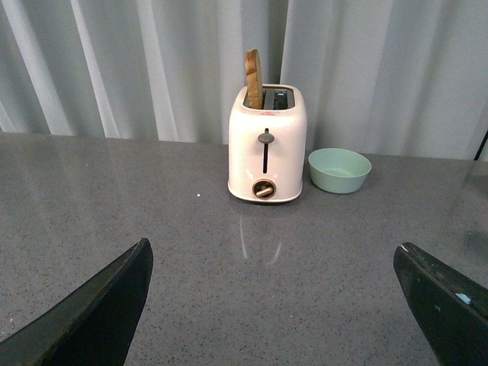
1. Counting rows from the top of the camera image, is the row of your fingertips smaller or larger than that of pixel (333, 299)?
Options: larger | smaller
smaller
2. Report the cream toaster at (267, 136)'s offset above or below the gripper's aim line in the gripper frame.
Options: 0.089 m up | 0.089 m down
0.089 m down
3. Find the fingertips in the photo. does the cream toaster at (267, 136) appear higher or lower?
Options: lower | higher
higher
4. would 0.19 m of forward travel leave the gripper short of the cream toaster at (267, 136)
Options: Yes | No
Yes
